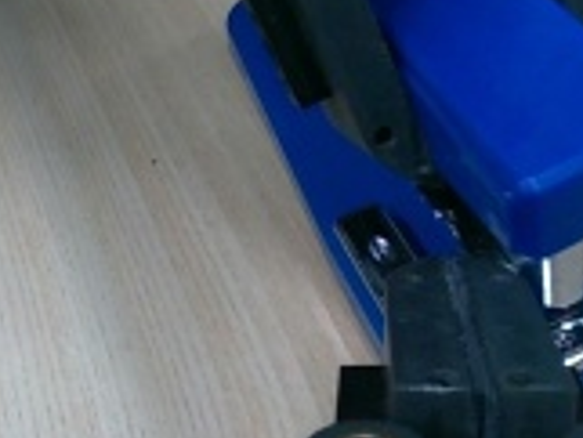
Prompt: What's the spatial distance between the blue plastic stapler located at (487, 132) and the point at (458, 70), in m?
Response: 0.013 m.

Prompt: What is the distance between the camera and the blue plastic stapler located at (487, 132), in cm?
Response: 9.4 cm.

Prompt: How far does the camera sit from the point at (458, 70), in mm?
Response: 103 mm.

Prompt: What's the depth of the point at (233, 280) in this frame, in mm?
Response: 161 mm.

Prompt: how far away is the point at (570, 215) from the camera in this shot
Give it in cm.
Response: 8.9 cm.

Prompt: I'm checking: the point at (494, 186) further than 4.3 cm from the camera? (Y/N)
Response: Y.

